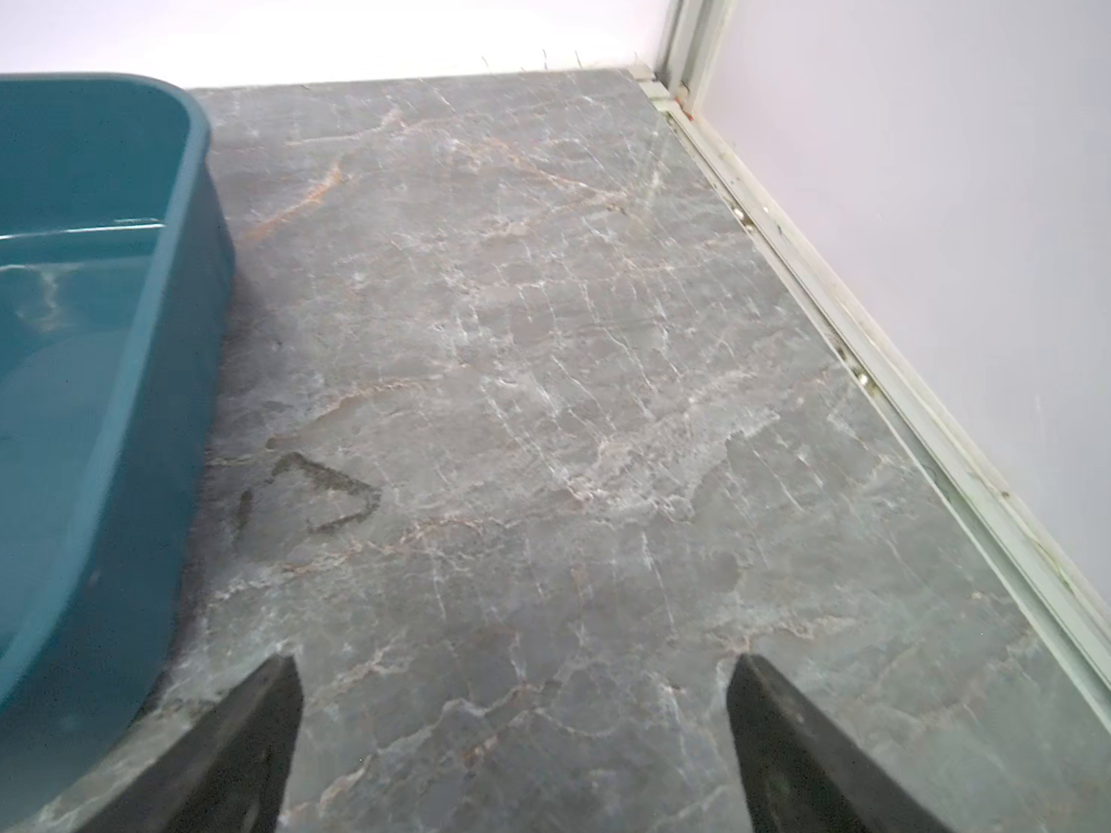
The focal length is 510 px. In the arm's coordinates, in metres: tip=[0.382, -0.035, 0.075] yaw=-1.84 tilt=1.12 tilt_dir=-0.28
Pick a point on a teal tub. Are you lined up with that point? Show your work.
Teal tub: pixel (190, 195)
Going straight down, the gripper lands at: (501, 727)
Offset right in the picture ≈ -0.104 m
Offset up in the picture ≈ 0.133 m
Picture right, in the arm's axes = (cos(yaw), sin(yaw)) = (cos(-1.84), sin(-1.84)) = (-0.266, -0.964)
Picture up, in the arm's axes = (-sin(yaw), cos(yaw)) = (0.964, -0.266)
Move = offset right × picture right + offset up × picture up = -0.104 × (-0.266, -0.964) + 0.133 × (0.964, -0.266) = (0.156, 0.065) m
Goal = tip + move = (0.382, -0.035) + (0.156, 0.065) = (0.538, 0.030) m
Length of the move = √(0.156² + 0.065²) = 0.169 m
Lined up (within 0.02 m)? 0.169 ≥ 0.02, so no
